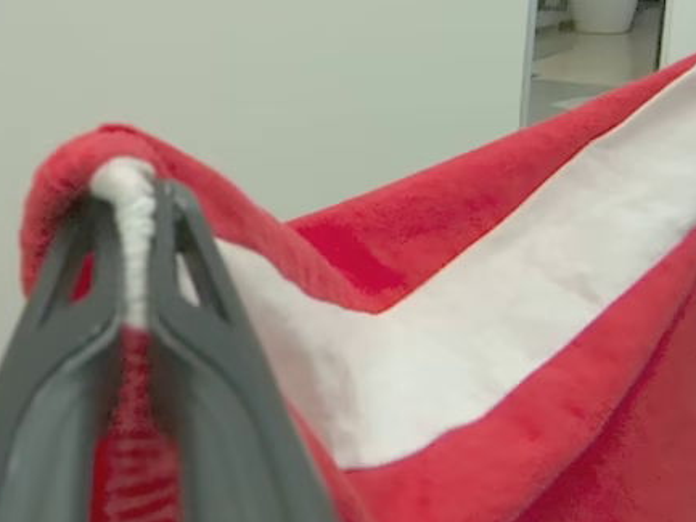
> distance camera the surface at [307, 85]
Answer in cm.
70.3 centimetres
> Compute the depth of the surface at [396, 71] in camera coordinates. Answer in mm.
801 millimetres
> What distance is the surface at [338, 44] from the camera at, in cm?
72.1 centimetres
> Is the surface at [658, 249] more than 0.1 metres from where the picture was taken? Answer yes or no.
yes
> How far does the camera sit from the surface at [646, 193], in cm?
25.5 centimetres
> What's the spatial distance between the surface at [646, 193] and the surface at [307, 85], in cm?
48.2 centimetres
